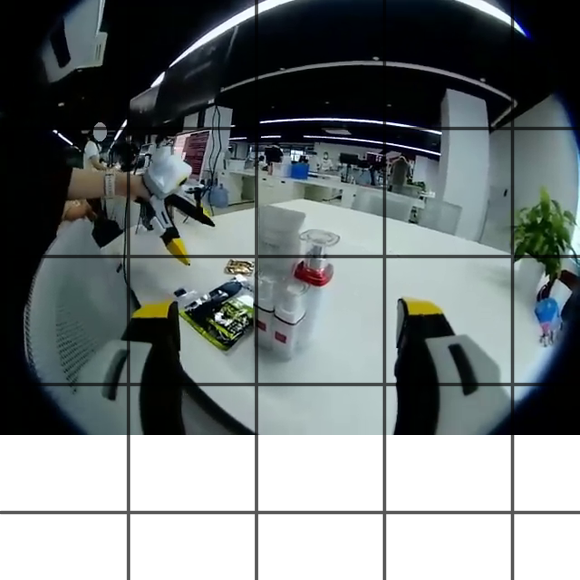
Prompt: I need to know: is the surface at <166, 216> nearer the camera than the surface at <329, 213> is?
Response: yes

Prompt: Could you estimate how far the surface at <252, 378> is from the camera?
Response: ~16.3 cm

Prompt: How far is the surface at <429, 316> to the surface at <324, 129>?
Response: ~534.5 cm

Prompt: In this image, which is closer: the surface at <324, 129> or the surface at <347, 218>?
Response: the surface at <347, 218>

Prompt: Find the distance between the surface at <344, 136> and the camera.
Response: ~493.6 cm

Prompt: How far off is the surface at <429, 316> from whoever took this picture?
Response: ~6.7 cm

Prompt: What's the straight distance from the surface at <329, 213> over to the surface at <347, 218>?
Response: ~11.3 cm

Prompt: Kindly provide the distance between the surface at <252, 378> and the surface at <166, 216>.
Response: ~28.2 cm

